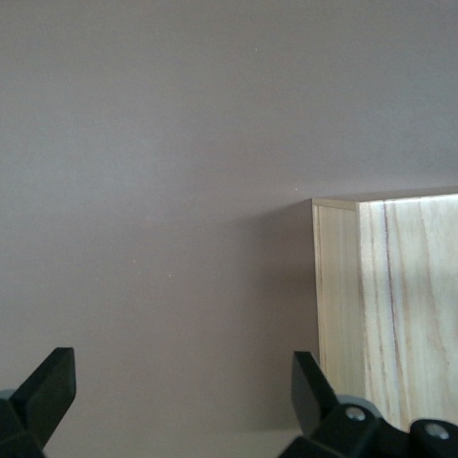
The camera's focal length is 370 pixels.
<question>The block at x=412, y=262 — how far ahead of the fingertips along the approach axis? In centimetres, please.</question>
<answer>25.4 cm forward.</answer>
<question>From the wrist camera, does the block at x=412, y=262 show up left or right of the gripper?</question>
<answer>Easy: right.</answer>
